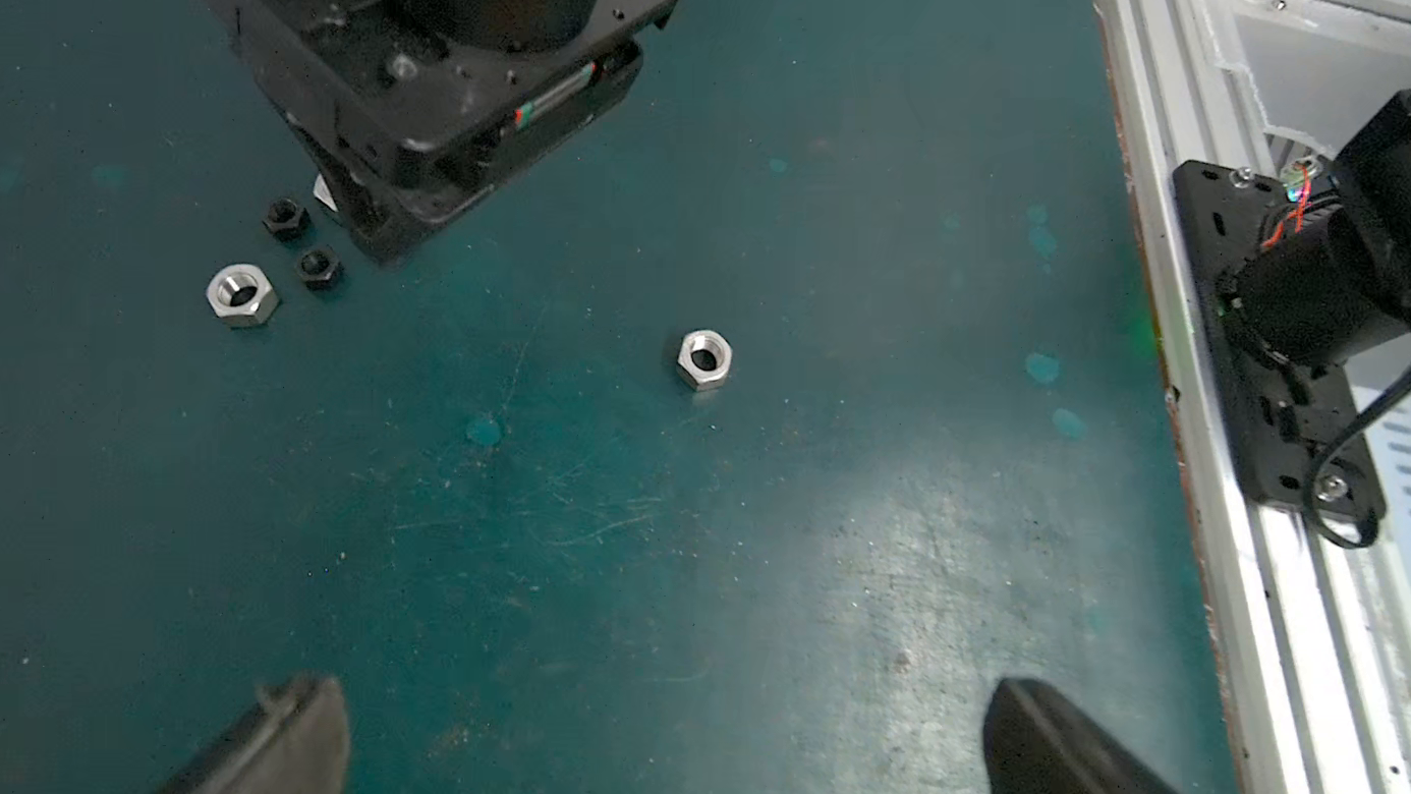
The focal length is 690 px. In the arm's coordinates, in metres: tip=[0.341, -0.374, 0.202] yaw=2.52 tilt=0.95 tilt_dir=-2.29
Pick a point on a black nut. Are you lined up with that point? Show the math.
Black nut: pixel (285, 220)
Spot straight below the gripper: (603, 712)
Offset right in the image ≈ -0.157 m
Offset up in the image ≈ 0.193 m
Image right, in the arm's axes = (cos(yaw), sin(yaw)) = (cos(2.52), sin(2.52)) = (-0.813, 0.582)
Image up, in the arm's axes = (-sin(yaw), cos(yaw)) = (-0.582, -0.813)
Move = offset right × image right + offset up × image up = -0.157 × (-0.813, 0.582) + 0.193 × (-0.582, -0.813) = (0.015, -0.248) m
Target = tip + move = (0.341, -0.374) + (0.015, -0.248) = (0.356, -0.622) m
Distance to move = √(0.015² + (-0.248)²) = 0.248 m
Lined up (within 0.02 m)? 0.248 ≥ 0.02, so no
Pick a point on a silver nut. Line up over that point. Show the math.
Silver nut: pixel (244, 301)
Spot straight below the gripper: (603, 712)
Offset right in the image ≈ -0.165 m
Offset up in the image ≈ 0.153 m
Image right, in the arm's axes = (cos(yaw), sin(yaw)) = (cos(2.52), sin(2.52)) = (-0.813, 0.582)
Image up, in the arm's axes = (-sin(yaw), cos(yaw)) = (-0.582, -0.813)
Move = offset right × image right + offset up × image up = -0.165 × (-0.813, 0.582) + 0.153 × (-0.582, -0.813) = (0.045, -0.220) m
Target = tip + move = (0.341, -0.374) + (0.045, -0.220) = (0.386, -0.594) m
Distance to move = √(0.045² + (-0.220)²) = 0.225 m
Already lined up (within 0.02 m)? 0.225 ≥ 0.02, so no
